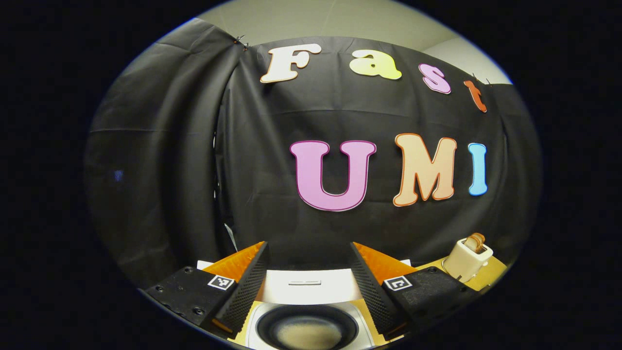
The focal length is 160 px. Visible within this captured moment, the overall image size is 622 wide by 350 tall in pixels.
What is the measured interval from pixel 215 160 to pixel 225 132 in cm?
12.5

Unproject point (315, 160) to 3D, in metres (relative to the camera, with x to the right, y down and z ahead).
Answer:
(0.018, -0.067, 0.533)

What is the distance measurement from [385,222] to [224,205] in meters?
0.618

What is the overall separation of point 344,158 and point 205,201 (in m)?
0.516

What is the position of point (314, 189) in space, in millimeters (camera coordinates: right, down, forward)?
(15, 50, 540)

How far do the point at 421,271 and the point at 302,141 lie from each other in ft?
1.734

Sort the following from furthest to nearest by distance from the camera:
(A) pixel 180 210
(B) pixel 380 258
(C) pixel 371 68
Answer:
1. (C) pixel 371 68
2. (A) pixel 180 210
3. (B) pixel 380 258

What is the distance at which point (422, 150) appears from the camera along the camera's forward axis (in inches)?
17.64

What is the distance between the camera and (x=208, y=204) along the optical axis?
1.510 ft

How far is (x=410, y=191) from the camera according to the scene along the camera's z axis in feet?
1.564

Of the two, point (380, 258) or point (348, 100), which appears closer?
point (380, 258)

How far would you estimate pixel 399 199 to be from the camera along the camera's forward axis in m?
0.488

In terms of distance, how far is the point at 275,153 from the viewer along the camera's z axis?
21.81 inches

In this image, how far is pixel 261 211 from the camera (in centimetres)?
55.4

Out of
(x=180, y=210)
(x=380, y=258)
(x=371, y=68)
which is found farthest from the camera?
(x=371, y=68)

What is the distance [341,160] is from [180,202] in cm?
56.7

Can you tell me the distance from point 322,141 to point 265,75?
46.7cm

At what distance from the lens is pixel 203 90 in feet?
1.301

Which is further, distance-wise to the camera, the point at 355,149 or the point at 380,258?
the point at 355,149

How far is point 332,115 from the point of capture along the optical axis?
514 mm

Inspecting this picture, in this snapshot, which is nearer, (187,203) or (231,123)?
(187,203)

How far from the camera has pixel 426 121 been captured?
437mm

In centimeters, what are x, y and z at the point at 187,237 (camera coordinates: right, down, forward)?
(-41.3, 23.3, 36.4)
